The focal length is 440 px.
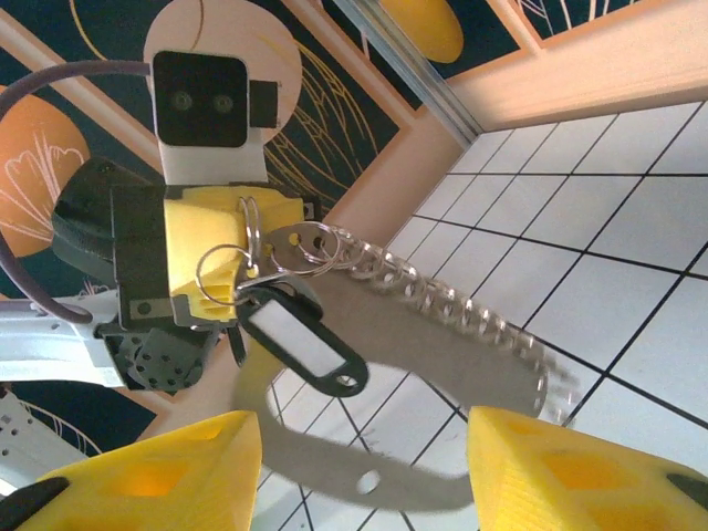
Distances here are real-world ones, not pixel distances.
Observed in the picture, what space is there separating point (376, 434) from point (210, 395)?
448 mm

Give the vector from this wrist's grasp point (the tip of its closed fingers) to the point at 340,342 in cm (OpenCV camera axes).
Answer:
(-0.7, -1.0, 5.3)

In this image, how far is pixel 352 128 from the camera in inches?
31.62

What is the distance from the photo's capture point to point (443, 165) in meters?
0.862

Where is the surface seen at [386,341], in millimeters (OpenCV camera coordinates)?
(12, 25, 156)

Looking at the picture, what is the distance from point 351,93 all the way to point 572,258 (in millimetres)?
520

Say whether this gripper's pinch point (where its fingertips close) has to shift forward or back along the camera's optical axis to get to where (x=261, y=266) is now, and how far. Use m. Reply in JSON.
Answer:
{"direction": "forward", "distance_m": 0.049}

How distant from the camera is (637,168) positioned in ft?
1.470

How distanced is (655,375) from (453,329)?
23.0 centimetres

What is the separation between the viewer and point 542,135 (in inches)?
25.14

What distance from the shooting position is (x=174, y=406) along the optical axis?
80.7 centimetres

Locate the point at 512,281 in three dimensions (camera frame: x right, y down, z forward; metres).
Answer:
(0.176, 0.013, 0.484)

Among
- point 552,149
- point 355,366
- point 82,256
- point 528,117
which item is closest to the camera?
point 355,366

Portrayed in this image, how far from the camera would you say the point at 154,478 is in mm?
71

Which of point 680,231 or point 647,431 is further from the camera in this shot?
point 680,231

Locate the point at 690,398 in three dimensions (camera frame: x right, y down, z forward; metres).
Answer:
(0.218, 0.083, 0.279)

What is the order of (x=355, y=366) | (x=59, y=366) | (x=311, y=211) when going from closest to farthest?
(x=355, y=366) < (x=311, y=211) < (x=59, y=366)

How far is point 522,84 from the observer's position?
652 millimetres

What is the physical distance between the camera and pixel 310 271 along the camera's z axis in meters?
0.147

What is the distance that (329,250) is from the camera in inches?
6.09

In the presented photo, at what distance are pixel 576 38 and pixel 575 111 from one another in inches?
4.69

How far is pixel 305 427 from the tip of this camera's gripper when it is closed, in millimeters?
554

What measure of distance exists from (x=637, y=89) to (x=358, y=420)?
1.695 ft

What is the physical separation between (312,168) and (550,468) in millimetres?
768

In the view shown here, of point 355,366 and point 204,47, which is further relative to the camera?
point 204,47

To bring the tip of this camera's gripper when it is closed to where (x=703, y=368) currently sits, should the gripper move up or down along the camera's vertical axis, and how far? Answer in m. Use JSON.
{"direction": "down", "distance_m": 0.031}

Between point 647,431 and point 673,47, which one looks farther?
point 673,47
